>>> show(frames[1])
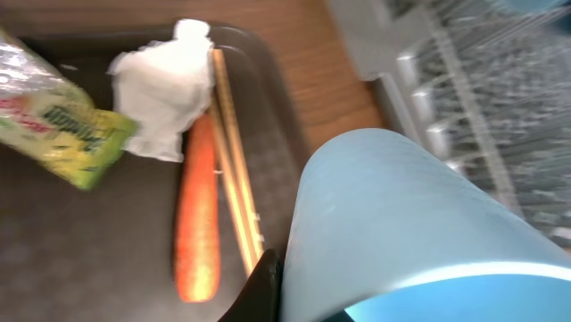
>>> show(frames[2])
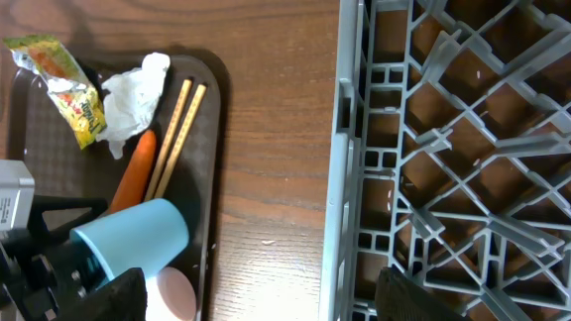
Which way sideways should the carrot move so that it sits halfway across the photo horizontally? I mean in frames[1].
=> right
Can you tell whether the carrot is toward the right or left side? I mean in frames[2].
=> left
